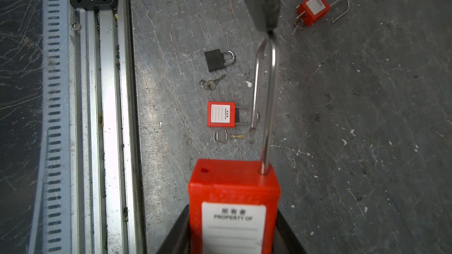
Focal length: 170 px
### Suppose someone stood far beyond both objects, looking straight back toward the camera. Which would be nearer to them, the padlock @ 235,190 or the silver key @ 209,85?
the silver key

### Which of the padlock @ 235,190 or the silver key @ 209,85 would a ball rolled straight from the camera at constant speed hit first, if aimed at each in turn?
the padlock

